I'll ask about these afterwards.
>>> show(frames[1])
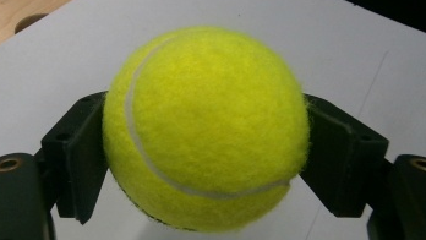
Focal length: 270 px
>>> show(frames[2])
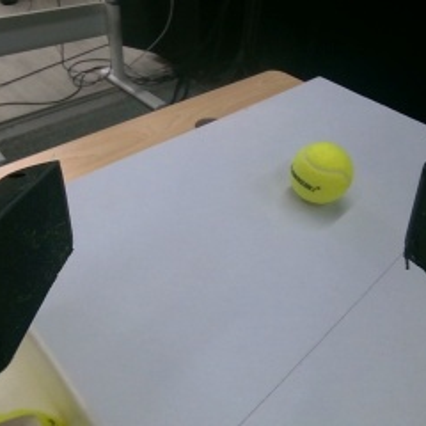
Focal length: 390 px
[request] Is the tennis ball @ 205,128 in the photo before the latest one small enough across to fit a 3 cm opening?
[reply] Nope.
